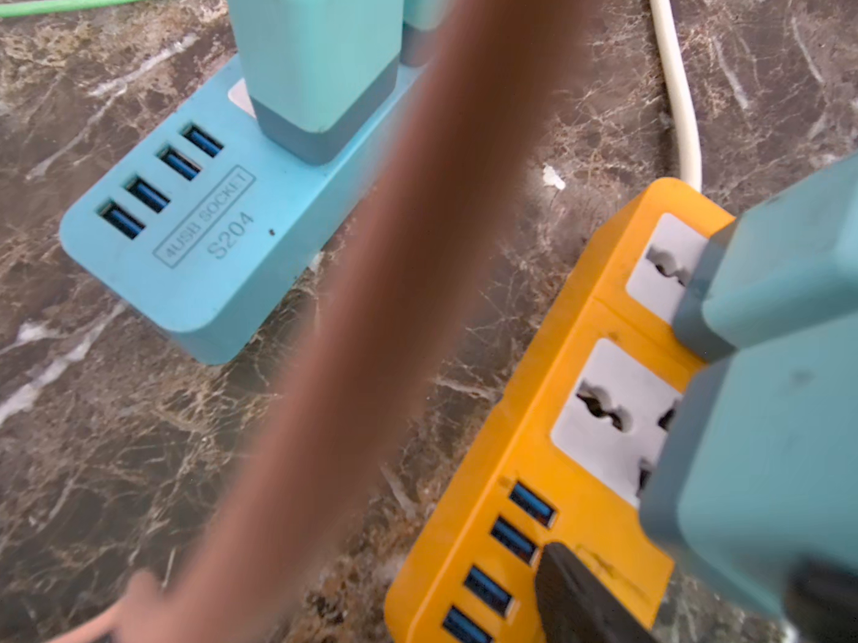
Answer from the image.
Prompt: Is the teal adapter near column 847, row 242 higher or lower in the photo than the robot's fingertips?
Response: higher

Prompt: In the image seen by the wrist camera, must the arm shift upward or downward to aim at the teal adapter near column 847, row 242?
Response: up

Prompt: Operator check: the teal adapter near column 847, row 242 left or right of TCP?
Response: right

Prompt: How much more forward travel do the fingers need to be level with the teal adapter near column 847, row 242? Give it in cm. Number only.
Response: 1.7

